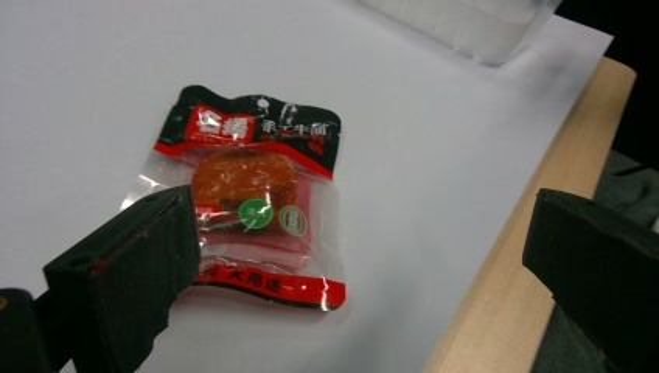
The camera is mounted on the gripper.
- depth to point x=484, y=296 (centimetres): 20.3
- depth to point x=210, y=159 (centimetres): 19.3
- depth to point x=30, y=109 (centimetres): 22.6
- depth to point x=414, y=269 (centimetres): 19.0
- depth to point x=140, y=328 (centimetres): 6.3
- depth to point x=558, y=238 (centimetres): 7.7
